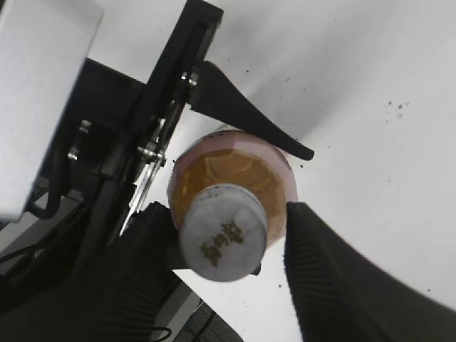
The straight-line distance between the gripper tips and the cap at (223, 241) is 0.5 in.
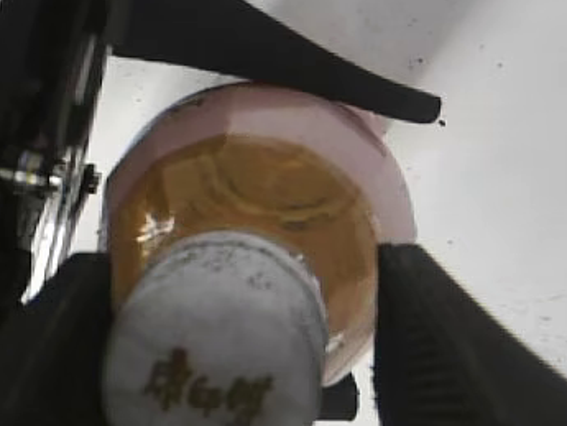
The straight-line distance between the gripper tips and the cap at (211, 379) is 0.9 in.
